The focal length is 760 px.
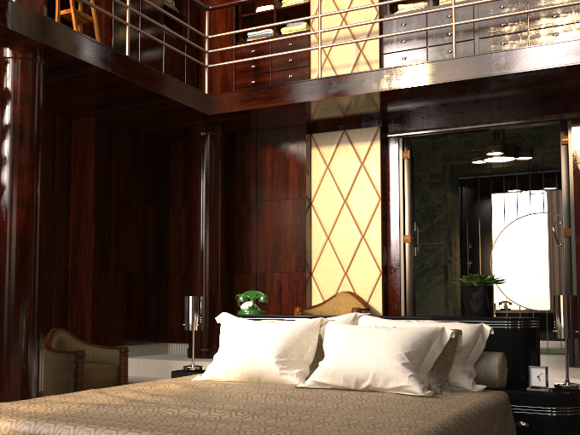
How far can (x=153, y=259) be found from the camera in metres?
6.52

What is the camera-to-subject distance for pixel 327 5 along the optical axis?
6.44 m

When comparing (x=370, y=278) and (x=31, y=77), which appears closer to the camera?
(x=31, y=77)

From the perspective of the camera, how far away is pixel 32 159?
4297 millimetres

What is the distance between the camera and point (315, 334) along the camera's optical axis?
3165mm

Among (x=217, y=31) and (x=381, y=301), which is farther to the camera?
(x=217, y=31)

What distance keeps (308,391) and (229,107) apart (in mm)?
3506

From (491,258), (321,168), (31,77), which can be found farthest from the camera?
(491,258)

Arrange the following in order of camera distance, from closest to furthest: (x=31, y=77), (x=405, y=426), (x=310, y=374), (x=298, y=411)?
1. (x=405, y=426)
2. (x=298, y=411)
3. (x=310, y=374)
4. (x=31, y=77)

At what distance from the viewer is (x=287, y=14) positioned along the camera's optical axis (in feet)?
22.8

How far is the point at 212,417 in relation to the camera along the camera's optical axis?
2.20 meters

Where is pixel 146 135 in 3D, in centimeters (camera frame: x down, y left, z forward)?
(-71, 125, 653)

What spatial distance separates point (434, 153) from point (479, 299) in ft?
13.8

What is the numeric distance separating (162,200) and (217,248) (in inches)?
33.3

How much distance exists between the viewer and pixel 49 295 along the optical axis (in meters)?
5.66

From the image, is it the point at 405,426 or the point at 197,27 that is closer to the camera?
the point at 405,426

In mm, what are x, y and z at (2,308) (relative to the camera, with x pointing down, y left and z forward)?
(509, 1615, 4131)

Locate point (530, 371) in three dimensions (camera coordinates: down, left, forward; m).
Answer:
(0.63, -0.98, 3.16)

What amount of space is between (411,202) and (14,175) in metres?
3.24

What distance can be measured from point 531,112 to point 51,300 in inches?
153

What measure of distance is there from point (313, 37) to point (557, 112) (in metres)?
2.05

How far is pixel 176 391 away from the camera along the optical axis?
2839 mm

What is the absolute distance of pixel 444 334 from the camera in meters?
2.99
